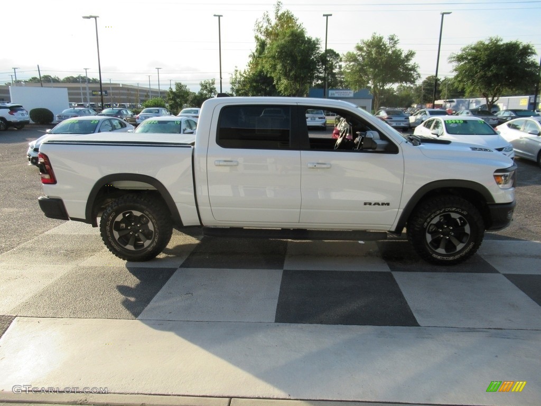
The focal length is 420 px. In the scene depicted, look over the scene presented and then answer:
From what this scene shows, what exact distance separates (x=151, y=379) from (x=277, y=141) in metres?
2.89

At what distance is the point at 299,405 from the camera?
286 cm

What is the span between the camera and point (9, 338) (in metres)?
3.71

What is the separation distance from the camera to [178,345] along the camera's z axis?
11.7 ft

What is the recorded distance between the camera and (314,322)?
388 cm

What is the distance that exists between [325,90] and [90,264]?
102 ft

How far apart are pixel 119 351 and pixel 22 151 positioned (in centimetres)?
1702

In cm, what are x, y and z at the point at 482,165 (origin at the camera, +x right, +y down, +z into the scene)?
(244, -44, 484)

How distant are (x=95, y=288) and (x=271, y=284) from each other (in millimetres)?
1959

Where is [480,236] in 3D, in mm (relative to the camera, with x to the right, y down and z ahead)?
(2496, 399, 4988)

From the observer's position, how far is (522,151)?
44.6 ft

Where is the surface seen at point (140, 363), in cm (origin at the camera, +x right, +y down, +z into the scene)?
(-103, 127, 333)

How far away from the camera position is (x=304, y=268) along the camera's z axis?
5.16 m

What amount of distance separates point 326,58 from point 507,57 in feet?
41.4

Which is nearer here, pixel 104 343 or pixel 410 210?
pixel 104 343

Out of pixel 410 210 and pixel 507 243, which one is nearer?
pixel 410 210

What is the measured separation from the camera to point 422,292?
4.49 m

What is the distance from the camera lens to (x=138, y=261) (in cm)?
540

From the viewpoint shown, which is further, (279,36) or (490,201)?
(279,36)

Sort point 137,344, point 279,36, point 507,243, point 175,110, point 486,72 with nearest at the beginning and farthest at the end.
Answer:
point 137,344, point 507,243, point 486,72, point 279,36, point 175,110

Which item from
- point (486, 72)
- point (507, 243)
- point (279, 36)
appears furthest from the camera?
point (279, 36)

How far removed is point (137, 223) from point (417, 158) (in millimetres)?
3464

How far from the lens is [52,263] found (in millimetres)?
5387
